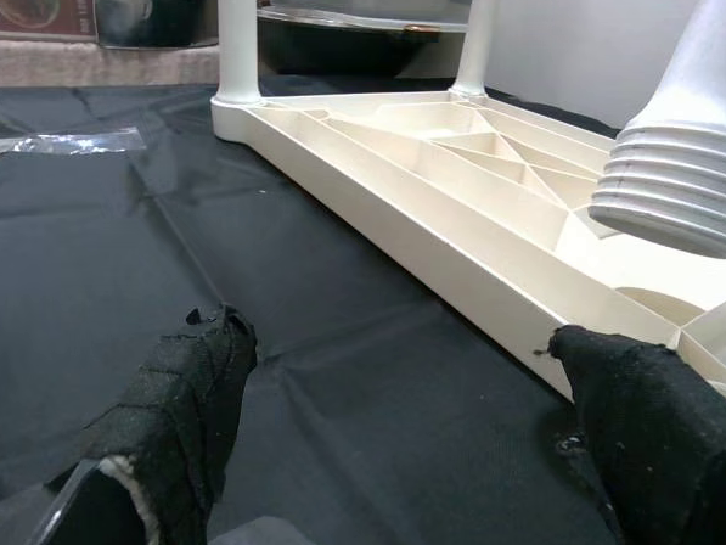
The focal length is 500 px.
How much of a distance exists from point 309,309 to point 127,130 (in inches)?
12.73

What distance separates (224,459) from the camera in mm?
82

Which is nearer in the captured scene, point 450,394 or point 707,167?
point 707,167

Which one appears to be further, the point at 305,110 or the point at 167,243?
the point at 305,110

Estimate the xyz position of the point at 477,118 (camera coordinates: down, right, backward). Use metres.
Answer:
(-0.182, 0.135, -0.580)

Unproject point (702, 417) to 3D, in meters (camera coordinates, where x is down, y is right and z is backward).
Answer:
(0.019, 0.045, -0.063)

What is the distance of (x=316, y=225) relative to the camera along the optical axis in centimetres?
34.9

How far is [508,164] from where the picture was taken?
0.414 meters

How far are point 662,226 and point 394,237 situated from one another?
169 mm

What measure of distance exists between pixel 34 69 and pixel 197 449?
0.995 meters

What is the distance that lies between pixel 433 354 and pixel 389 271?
0.079 metres

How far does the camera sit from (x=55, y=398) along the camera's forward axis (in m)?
0.196

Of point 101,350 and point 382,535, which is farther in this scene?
point 101,350

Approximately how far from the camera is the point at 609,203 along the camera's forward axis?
0.175 m

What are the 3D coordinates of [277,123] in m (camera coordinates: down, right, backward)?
(-0.143, -0.081, -0.475)

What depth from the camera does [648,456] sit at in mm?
70

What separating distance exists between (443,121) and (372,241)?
316 millimetres

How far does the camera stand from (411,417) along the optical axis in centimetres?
20.4

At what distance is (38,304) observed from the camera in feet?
0.803

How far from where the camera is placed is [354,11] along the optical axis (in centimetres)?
74.2

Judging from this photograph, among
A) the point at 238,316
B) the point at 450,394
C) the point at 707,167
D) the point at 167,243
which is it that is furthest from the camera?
the point at 167,243

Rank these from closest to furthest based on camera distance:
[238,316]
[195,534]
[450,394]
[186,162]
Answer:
[195,534] → [238,316] → [450,394] → [186,162]

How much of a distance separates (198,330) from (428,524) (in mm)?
120
